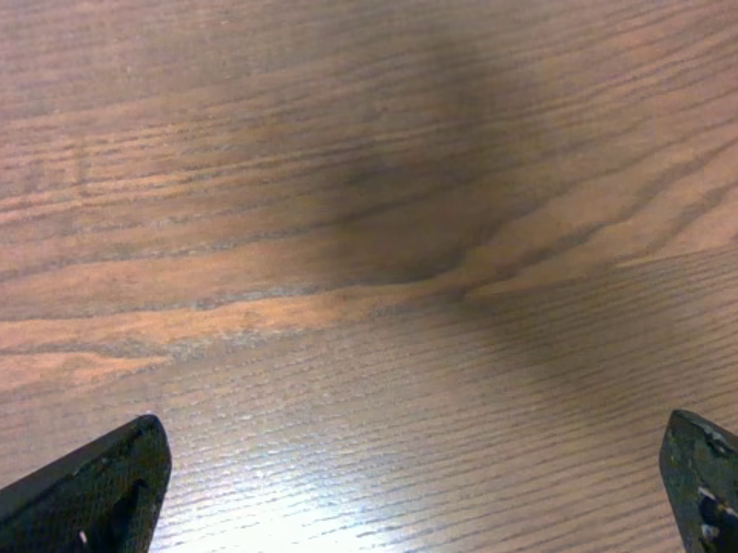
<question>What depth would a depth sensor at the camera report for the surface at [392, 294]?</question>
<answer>9.2 inches</answer>
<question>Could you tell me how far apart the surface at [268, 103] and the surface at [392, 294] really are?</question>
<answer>4.4 inches</answer>
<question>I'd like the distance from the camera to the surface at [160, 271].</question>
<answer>9.3 inches</answer>
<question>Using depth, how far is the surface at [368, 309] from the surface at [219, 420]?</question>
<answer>3.2 inches</answer>
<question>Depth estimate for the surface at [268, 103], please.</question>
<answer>9.8 inches</answer>
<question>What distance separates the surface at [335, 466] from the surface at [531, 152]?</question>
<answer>7.0 inches</answer>
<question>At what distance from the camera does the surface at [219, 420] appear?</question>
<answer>8.8 inches</answer>
